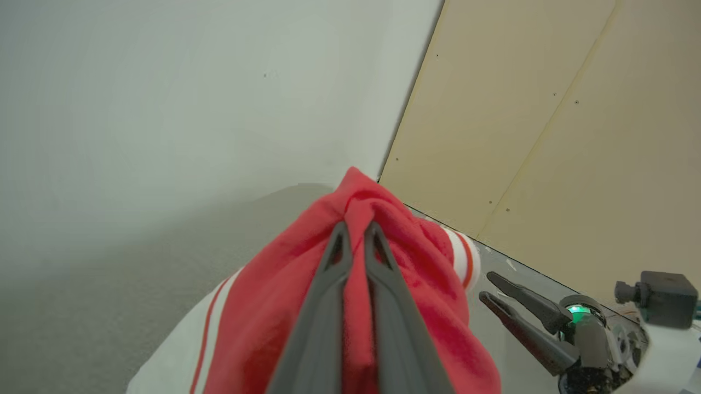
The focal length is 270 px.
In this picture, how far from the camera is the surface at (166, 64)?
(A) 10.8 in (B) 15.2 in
(B) 15.2 in
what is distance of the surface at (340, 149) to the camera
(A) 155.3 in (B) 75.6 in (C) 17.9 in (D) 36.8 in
(D) 36.8 in
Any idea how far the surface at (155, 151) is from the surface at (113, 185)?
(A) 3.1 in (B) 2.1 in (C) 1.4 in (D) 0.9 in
(A) 3.1 in
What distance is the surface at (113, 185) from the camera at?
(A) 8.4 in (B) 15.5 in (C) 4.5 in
(B) 15.5 in
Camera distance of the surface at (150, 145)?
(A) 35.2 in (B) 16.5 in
(B) 16.5 in
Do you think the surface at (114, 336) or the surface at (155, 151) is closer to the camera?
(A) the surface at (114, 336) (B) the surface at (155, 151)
(A) the surface at (114, 336)
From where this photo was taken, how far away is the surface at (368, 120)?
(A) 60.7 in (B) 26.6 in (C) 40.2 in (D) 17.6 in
(C) 40.2 in
